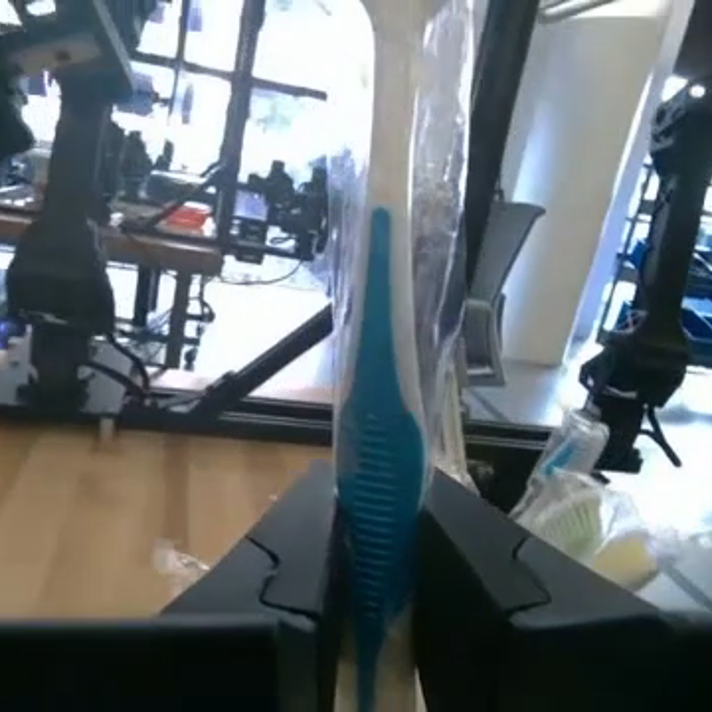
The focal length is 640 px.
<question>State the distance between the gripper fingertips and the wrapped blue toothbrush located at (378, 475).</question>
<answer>28 millimetres.</answer>
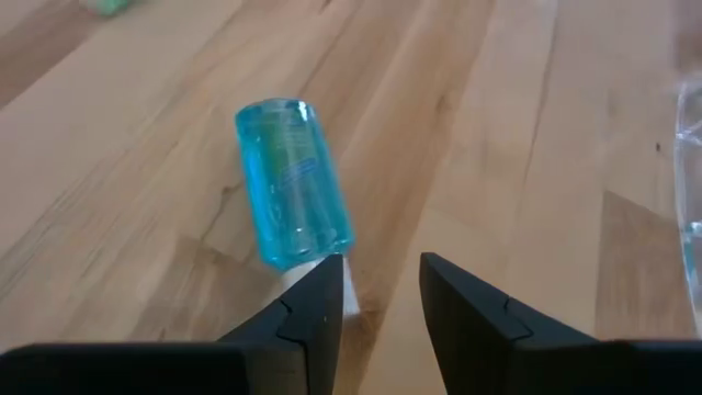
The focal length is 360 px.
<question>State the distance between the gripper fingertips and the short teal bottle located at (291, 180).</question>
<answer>47 millimetres.</answer>
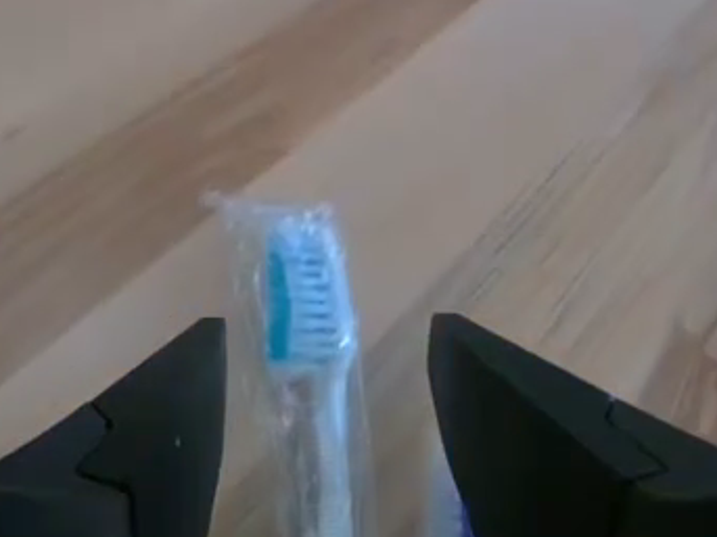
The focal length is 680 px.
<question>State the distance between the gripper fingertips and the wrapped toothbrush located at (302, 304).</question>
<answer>26 millimetres.</answer>
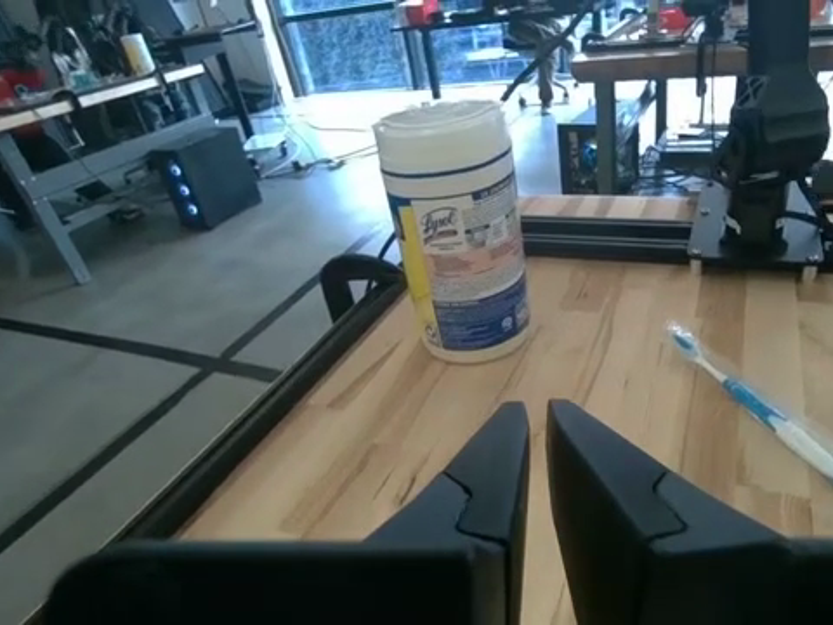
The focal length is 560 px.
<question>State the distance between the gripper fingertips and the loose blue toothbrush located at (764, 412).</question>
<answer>352 millimetres.</answer>
